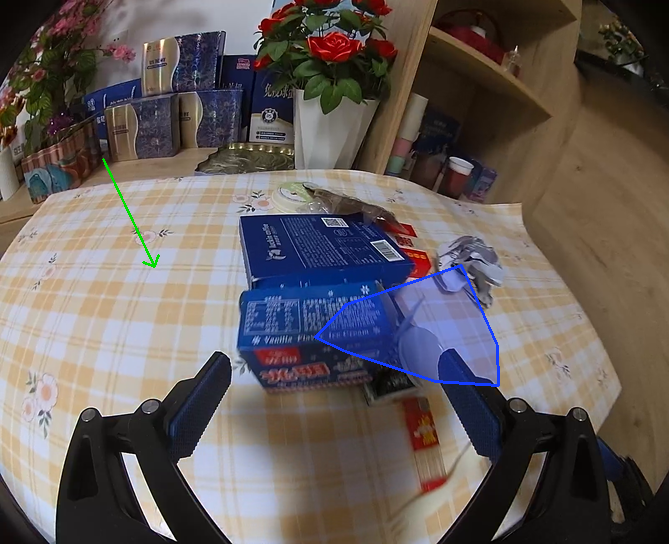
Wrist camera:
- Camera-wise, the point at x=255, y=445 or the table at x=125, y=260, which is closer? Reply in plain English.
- The nearer one is the point at x=255, y=445.
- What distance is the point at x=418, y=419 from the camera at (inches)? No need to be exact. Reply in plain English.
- It's about 7 inches away.
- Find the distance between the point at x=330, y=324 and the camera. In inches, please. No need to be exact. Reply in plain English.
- That's 5 inches.
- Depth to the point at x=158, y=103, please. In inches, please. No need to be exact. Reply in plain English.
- I'd say 16 inches.
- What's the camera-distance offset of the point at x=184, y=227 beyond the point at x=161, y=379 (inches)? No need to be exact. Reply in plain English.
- 5 inches more distance.
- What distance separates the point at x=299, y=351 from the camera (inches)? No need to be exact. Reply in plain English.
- It's roughly 5 inches from the lens.
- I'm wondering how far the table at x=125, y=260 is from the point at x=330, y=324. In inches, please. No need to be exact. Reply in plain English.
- Around 10 inches.
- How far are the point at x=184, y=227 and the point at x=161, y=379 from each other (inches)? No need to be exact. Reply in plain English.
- That's roughly 8 inches.
